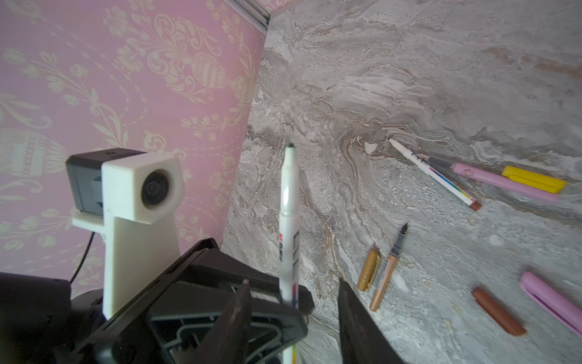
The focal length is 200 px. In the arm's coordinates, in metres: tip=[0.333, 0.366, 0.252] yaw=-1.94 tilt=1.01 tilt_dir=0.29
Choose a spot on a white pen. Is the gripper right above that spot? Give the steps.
White pen: pixel (289, 214)
Spot straight below the gripper: (420, 256)
Gap right in the picture ≈ 0.004 m
Gap up in the picture ≈ 0.034 m
Picture right, in the arm's axes = (cos(yaw), sin(yaw)) = (cos(-1.94), sin(-1.94)) = (-0.361, -0.933)
Picture up, in the arm's axes = (-sin(yaw), cos(yaw)) = (0.933, -0.361)
Move = gap right × picture right + gap up × picture up = 0.004 × (-0.361, -0.933) + 0.034 × (0.933, -0.361) = (0.030, -0.016) m
Goal = tip + move = (0.333, 0.366) + (0.030, -0.016) = (0.363, 0.350) m
Distance to move = √(0.030² + (-0.016)²) = 0.034 m
Lined up (within 0.02 m)? 0.034 ≥ 0.02, so no
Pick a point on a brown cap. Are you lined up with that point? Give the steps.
Brown cap: pixel (504, 319)
Spot straight below the gripper: (420, 256)
Gap right in the picture ≈ 0.065 m
Gap up in the picture ≈ -0.050 m
Picture right, in the arm's axes = (cos(yaw), sin(yaw)) = (cos(-1.94), sin(-1.94)) = (-0.361, -0.933)
Picture up, in the arm's axes = (-sin(yaw), cos(yaw)) = (0.933, -0.361)
Move = gap right × picture right + gap up × picture up = 0.065 × (-0.361, -0.933) + (-0.050) × (0.933, -0.361) = (-0.070, -0.043) m
Goal = tip + move = (0.333, 0.366) + (-0.070, -0.043) = (0.263, 0.323) m
Distance to move = √((-0.070)² + (-0.043)²) = 0.082 m
Lined up (within 0.02 m)? 0.082 ≥ 0.02, so no
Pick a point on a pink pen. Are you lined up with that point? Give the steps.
Pink pen: pixel (463, 170)
Spot straight below the gripper: (420, 256)
Gap right in the picture ≈ 0.060 m
Gap up in the picture ≈ 0.091 m
Picture right, in the arm's axes = (cos(yaw), sin(yaw)) = (cos(-1.94), sin(-1.94)) = (-0.361, -0.933)
Picture up, in the arm's axes = (-sin(yaw), cos(yaw)) = (0.933, -0.361)
Move = gap right × picture right + gap up × picture up = 0.060 × (-0.361, -0.933) + 0.091 × (0.933, -0.361) = (0.063, -0.089) m
Goal = tip + move = (0.333, 0.366) + (0.063, -0.089) = (0.396, 0.277) m
Distance to move = √(0.063² + (-0.089)²) = 0.109 m
Lined up (within 0.02 m)? 0.109 ≥ 0.02, so no
